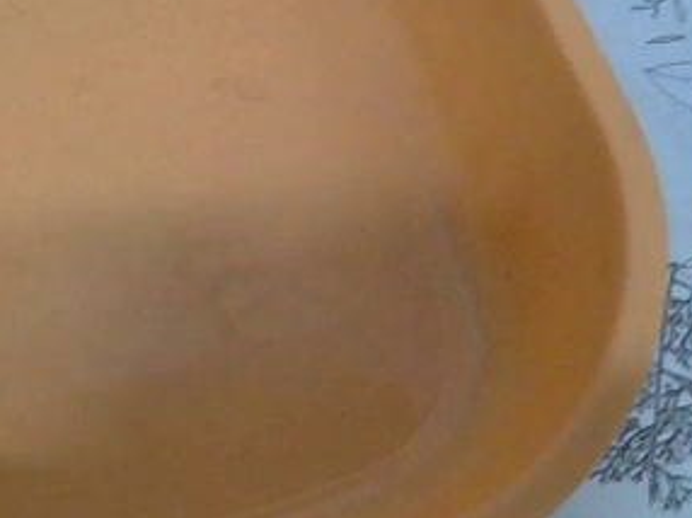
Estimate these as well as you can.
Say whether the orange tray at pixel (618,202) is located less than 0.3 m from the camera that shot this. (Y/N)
Y
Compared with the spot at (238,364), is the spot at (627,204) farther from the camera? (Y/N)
N
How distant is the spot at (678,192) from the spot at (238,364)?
Approximately 0.097 m
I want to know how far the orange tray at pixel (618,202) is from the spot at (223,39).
Approximately 0.114 m
